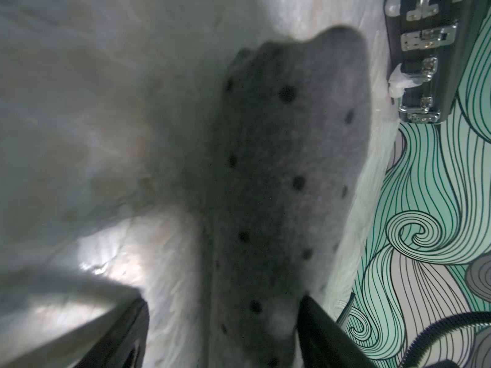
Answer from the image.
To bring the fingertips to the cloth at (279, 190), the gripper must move 2.0 cm right, 5.4 cm up and 0.1 cm forward.
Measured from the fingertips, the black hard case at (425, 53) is 32.8 cm away.
